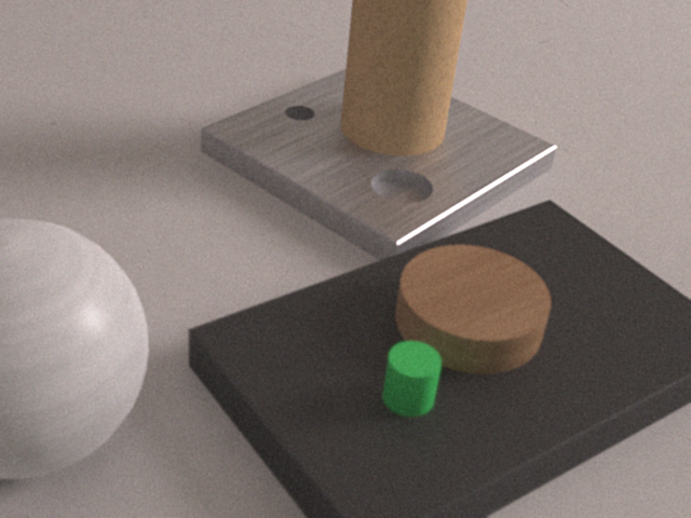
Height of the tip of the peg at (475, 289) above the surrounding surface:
11 millimeters
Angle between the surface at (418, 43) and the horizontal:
90°
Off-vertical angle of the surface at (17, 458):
12°
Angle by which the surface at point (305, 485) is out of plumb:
0°
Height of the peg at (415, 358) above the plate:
13 millimeters
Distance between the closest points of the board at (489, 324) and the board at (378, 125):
7 millimeters
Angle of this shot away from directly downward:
53°
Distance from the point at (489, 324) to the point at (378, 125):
106 millimeters
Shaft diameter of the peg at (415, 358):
12 millimeters
